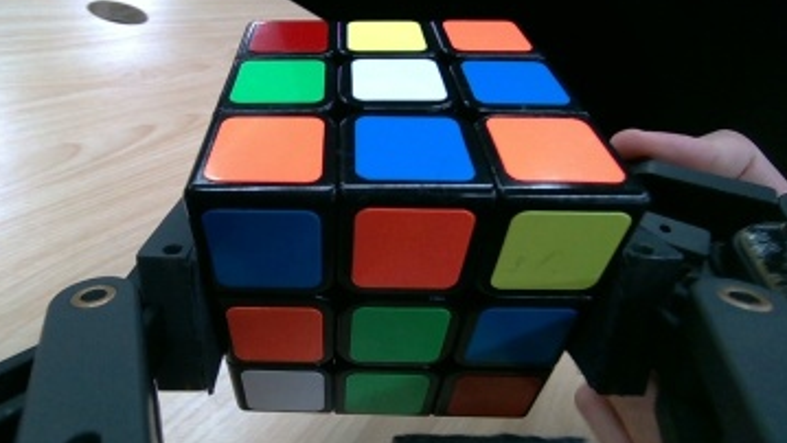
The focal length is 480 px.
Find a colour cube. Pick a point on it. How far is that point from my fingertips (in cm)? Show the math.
Where the fingertips would meet: pixel (375, 224), depth ≈ 11.2 cm
Colour cube: pixel (406, 220), depth ≈ 6.6 cm
Forward = object depth - fingertip depth = 6.6 - 11.2 = -4.6 cm
Right of the fingertips ≈ 0.0 cm
Down from the fingertips ≈ -0.3 cm
Distance = √(forward² + right² + down²) = √((-4.6)² + 0.0² + (-0.3)²) = 4.6 cm
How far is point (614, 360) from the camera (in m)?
0.076
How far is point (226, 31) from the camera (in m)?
0.467
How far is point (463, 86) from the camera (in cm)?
8.1
